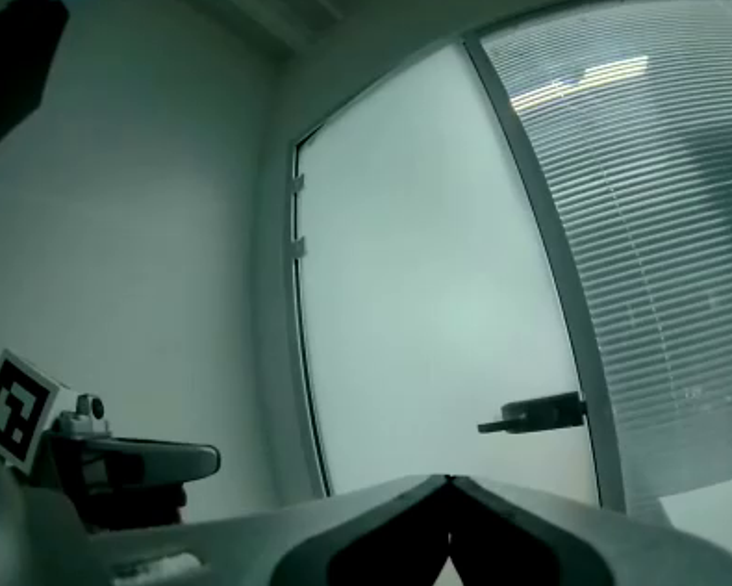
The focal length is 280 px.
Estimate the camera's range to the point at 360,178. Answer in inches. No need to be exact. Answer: Approximately 41in.
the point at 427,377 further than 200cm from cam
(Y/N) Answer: N.
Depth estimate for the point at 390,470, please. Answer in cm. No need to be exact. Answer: Approximately 75cm.
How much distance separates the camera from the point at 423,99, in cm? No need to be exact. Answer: Approximately 94cm.
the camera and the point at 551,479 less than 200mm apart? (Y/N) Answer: N.
